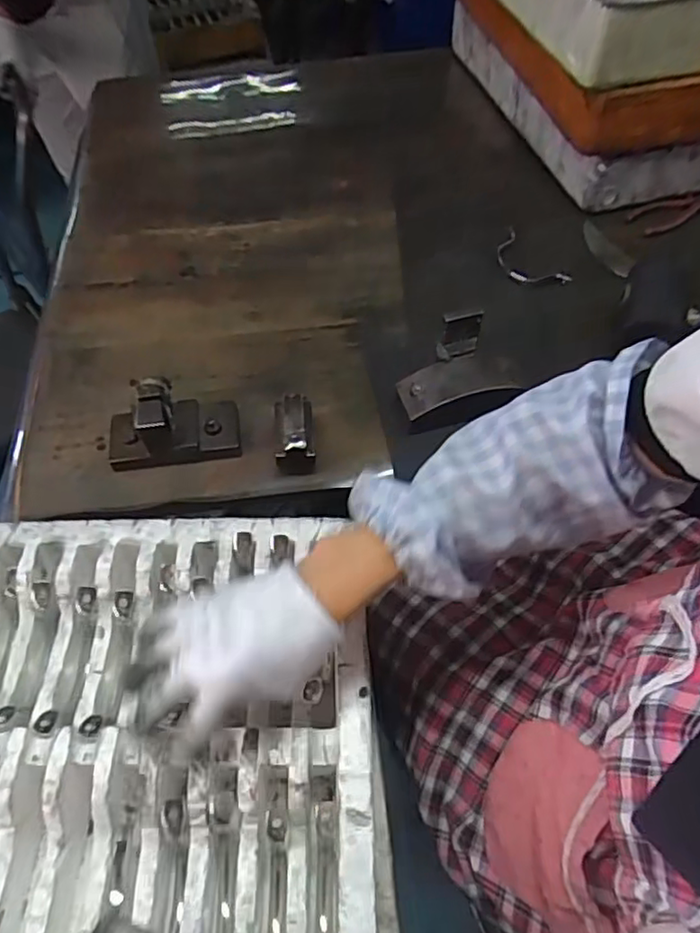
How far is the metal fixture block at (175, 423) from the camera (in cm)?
65.7
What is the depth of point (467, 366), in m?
0.621
